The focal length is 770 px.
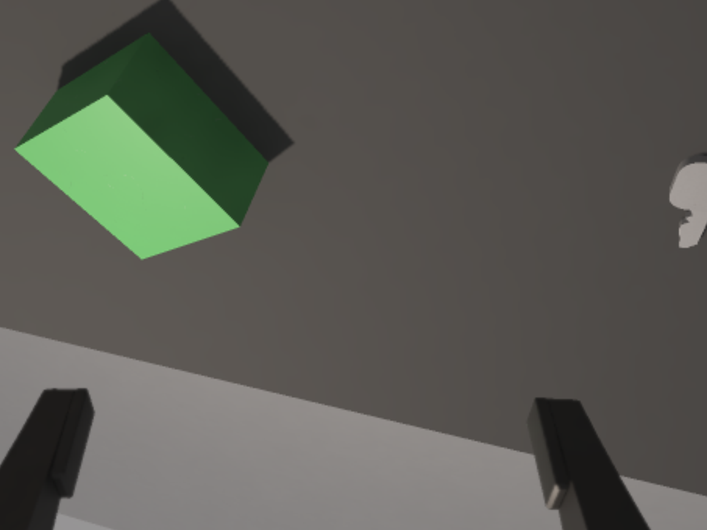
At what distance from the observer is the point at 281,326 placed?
1.391 ft

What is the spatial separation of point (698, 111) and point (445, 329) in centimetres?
16.7

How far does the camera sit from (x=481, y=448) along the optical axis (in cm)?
246.3

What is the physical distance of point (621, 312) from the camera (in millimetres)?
342

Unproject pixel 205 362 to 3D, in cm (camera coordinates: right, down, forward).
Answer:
(-9.4, 6.2, 48.3)

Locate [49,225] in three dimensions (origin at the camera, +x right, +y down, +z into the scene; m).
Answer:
(-0.163, -0.021, 0.404)

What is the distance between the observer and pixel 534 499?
8.722ft

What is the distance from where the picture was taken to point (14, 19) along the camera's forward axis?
29.4cm

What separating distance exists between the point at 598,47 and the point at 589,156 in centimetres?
4.5

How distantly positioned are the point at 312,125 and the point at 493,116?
2.73 inches

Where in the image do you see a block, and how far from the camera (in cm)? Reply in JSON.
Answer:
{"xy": [145, 151], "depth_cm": 28.0}

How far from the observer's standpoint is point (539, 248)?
323mm

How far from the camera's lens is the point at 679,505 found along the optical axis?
241.9cm

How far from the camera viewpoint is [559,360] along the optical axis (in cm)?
38.2
